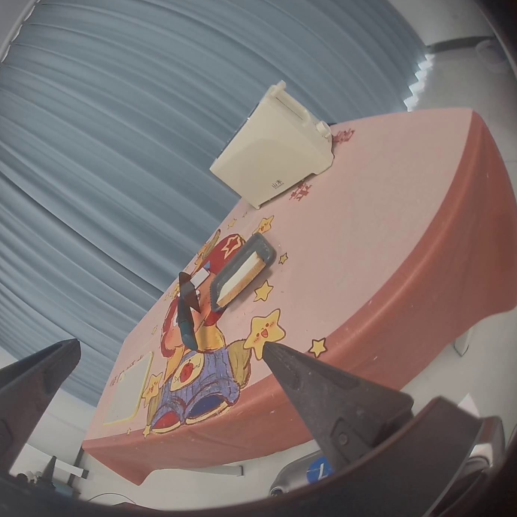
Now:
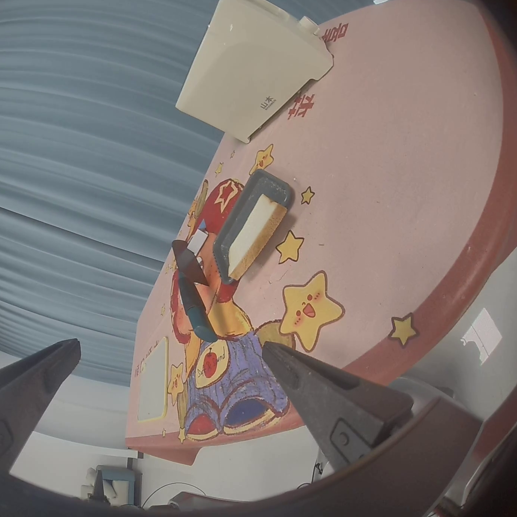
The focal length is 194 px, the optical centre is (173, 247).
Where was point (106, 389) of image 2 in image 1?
[68, 400]
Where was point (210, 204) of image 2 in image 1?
[217, 250]
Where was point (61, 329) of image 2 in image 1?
[45, 327]
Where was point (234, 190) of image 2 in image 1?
[238, 243]
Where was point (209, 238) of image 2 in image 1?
[210, 276]
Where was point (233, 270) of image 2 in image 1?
[219, 300]
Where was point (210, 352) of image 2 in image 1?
[189, 362]
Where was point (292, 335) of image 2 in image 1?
[250, 349]
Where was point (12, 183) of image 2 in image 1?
[49, 180]
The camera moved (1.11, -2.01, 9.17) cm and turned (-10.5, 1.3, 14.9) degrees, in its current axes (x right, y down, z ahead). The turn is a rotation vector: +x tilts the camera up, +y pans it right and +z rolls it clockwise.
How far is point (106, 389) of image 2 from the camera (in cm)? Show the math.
Same point in image 1: (68, 400)
Lens distortion: too large to triangulate
Depth by eye ~ 291.8 cm
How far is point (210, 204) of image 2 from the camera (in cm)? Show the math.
Same point in image 1: (217, 250)
Lens distortion: small
Without the rotation = (217, 250) rotated by (10.5, -1.3, -14.9) degrees = (208, 203)
Shift in x = 208 - 210 = -2 px, too small to triangulate
Depth by eye ~ 45.6 cm
